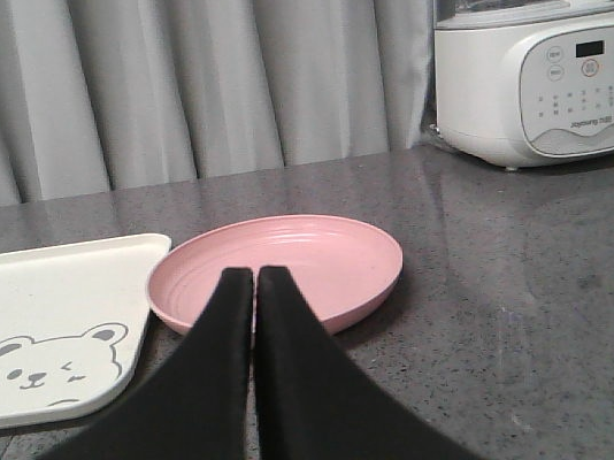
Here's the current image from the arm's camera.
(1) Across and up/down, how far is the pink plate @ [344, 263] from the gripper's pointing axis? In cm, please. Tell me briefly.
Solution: It's 7.5 centimetres to the right and 17.0 centimetres down.
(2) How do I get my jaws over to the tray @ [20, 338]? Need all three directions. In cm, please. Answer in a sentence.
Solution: The arm brings its fingertips to the tray @ [20, 338] by translating the gripper 17.4 centimetres to the left, 20.5 centimetres down and 25.6 centimetres forward.
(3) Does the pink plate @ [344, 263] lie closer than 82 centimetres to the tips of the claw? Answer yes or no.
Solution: yes
